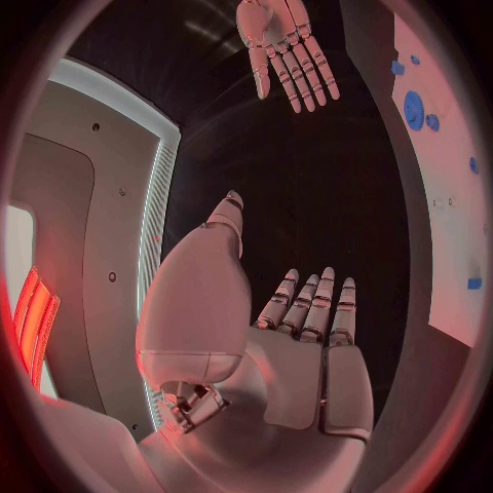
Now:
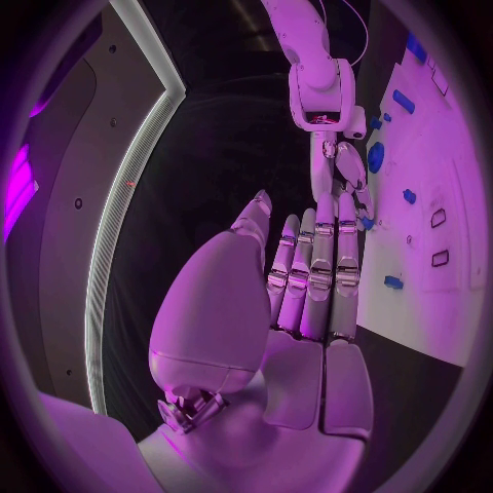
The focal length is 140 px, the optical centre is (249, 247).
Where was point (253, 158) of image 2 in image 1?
[267, 164]
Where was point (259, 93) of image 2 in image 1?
[250, 95]
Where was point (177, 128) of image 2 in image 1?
[184, 168]
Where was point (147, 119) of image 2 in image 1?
[153, 173]
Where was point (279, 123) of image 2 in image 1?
[282, 114]
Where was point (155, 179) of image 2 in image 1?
[178, 225]
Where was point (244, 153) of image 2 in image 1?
[257, 162]
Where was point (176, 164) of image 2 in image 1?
[193, 204]
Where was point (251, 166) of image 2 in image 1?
[268, 173]
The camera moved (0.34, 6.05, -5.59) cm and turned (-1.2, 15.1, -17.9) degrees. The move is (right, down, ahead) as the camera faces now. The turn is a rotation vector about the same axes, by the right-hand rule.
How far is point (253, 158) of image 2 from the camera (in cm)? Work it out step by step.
Same point in image 1: (267, 164)
Lens distortion: too large to triangulate
Depth ~ 69.8 cm
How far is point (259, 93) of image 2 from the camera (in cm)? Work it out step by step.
Same point in image 1: (250, 95)
Lens distortion: too large to triangulate
Depth ~ 83.6 cm
